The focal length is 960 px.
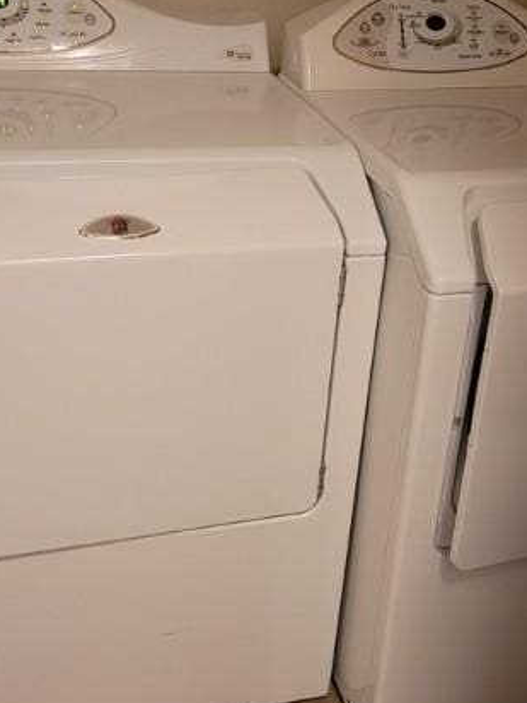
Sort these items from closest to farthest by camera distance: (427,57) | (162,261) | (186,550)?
1. (162,261)
2. (186,550)
3. (427,57)

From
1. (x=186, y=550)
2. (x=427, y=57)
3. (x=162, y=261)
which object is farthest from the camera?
(x=427, y=57)

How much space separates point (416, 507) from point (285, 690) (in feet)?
1.56

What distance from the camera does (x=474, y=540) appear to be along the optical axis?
1.29 meters

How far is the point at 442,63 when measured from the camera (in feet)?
5.45

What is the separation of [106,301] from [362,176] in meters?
0.39

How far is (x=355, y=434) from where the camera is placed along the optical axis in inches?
54.2

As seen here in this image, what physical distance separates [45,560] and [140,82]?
29.9 inches

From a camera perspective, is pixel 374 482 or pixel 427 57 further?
pixel 427 57

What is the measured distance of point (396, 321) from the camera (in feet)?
4.16

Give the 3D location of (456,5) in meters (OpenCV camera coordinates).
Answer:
(0.33, -0.60, 1.69)

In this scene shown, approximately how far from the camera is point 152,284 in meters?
1.17

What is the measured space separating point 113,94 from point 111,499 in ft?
2.04

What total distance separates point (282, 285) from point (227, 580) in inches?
18.8

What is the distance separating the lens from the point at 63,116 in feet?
4.47

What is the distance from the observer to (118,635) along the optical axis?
4.67 feet

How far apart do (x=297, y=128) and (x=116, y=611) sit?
75 cm

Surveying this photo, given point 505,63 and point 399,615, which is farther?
point 505,63

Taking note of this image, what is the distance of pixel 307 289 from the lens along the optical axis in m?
1.24

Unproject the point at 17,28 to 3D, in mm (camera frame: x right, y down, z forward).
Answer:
(-385, -507, 1523)

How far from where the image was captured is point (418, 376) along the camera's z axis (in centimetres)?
121

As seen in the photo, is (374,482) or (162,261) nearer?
(162,261)

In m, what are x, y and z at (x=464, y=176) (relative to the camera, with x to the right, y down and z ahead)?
(0.26, -0.22, 1.23)
